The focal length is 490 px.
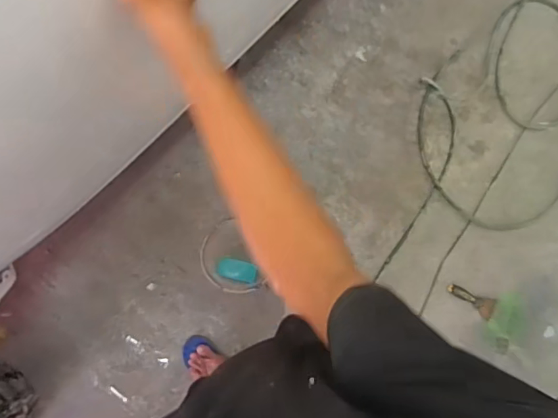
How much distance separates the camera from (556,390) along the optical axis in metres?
1.526

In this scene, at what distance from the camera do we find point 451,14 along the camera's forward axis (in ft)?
5.376

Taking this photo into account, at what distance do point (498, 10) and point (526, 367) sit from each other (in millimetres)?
1177

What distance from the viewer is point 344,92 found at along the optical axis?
158.3 cm

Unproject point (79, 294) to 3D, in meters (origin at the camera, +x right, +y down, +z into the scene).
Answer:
(-0.603, 0.264, 1.531)

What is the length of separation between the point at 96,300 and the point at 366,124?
3.313 ft

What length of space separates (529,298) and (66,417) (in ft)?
5.025

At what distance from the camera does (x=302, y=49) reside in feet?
5.237

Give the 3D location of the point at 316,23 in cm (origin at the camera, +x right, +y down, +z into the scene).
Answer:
(12.5, -60.2, 160.0)

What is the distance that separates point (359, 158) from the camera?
1.578 m

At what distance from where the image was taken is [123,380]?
5.043ft

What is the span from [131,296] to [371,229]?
0.783 metres

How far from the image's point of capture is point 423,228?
156.3cm

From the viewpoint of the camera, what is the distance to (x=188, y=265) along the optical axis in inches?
61.95

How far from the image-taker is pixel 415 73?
157.6 centimetres

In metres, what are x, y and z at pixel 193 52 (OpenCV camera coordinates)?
(-0.071, -0.132, 0.424)

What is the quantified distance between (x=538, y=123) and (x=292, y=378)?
5.212 feet

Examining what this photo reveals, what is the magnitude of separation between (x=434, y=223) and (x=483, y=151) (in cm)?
29.1
